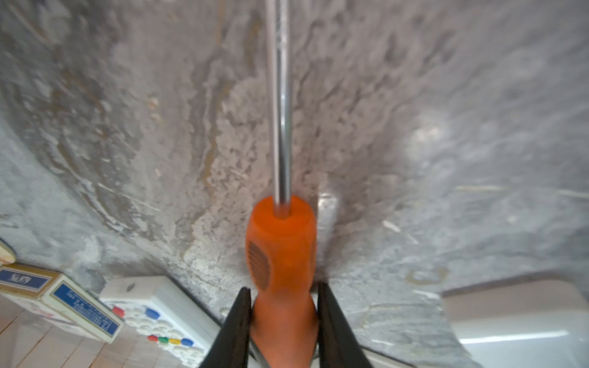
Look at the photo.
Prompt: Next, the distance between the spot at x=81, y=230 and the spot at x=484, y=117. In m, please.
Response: They're about 0.171m apart.

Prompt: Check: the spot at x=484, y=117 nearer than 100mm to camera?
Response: yes

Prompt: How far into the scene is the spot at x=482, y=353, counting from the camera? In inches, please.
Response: Estimated at 3.0in.

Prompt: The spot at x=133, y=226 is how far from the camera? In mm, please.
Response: It's about 98mm away.

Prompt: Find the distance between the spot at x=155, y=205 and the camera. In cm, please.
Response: That's 8.5cm.

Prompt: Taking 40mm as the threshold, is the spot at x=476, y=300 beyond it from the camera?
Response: yes

